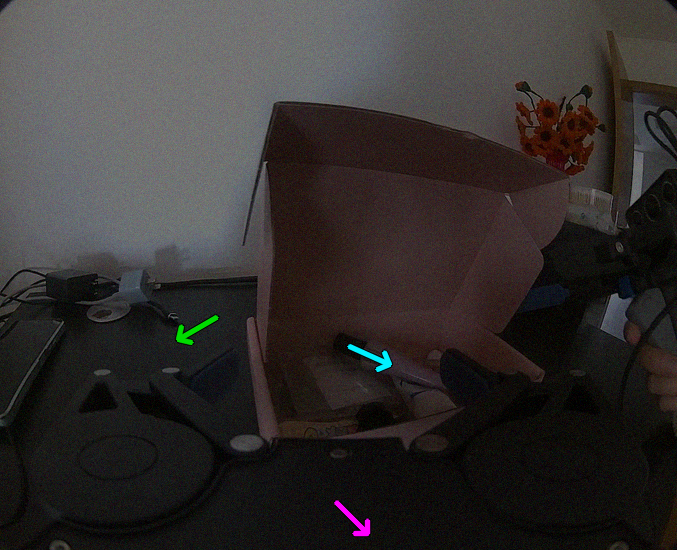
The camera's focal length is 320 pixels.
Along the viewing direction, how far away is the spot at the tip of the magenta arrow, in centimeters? Maybe 3.6 centimetres.
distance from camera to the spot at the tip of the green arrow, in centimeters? 27.6 centimetres or so.
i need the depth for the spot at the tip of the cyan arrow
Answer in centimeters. I'd estimate 20.8 centimetres.
